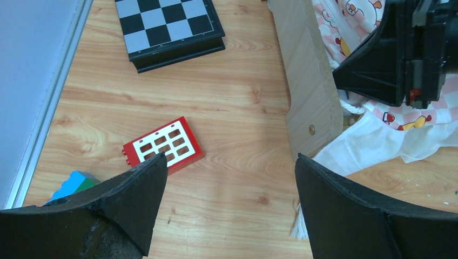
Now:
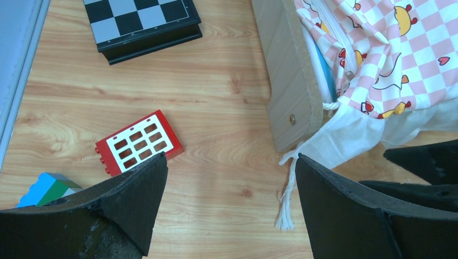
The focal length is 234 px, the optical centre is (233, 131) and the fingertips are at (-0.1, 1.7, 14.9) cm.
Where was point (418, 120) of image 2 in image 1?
[439, 134]
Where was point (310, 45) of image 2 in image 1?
[330, 59]
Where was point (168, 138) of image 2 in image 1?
[190, 144]
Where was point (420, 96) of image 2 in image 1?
[441, 111]
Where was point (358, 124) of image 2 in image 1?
[379, 134]
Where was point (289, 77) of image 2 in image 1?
[310, 89]
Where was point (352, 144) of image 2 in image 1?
[370, 153]
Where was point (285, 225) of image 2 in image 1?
[301, 234]
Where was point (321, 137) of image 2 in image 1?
[338, 145]
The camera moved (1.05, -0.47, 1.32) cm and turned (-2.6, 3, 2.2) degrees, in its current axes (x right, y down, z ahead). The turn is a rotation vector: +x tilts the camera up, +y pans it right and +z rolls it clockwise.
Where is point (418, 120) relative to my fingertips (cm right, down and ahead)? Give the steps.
Same point in image 1: (439, 134)
Lens distortion: small
With the camera's turn undone = (439, 134) rotated by (2.6, -3, -2.2) degrees = (418, 116)
Shift in y = 116 - 120 = -4 px, too small to triangulate
Estimated depth ~ 25.9 cm
Right of the camera ~ 20.8 cm
Down from the camera ~ -1.3 cm
Offset = (right, down, depth) - fingertips = (20.8, -1.3, 25.9) - (-0.1, 1.7, 14.9) = (20.9, -3.0, 11.0) cm
Between the fingers? no
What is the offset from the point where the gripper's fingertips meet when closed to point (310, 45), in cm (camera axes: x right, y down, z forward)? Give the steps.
Same point in image 1: (330, 59)
Lens distortion: small
With the camera's turn undone = (330, 59) rotated by (2.6, -3, -2.2) degrees = (314, 45)
Shift in x = 314 - 310 = 4 px, too small to triangulate
Estimated depth ~ 28.2 cm
Right of the camera = (x - centre x) * depth / focal length = (310 - 233) * 28.2 / 234 = 9.3 cm
Down from the camera = (y - centre y) * depth / focal length = (45 - 131) * 28.2 / 234 = -10.4 cm
Offset = (right, down, depth) - fingertips = (9.3, -10.4, 28.2) - (-0.1, 1.7, 14.9) = (9.4, -12.1, 13.3) cm
Between the fingers? no
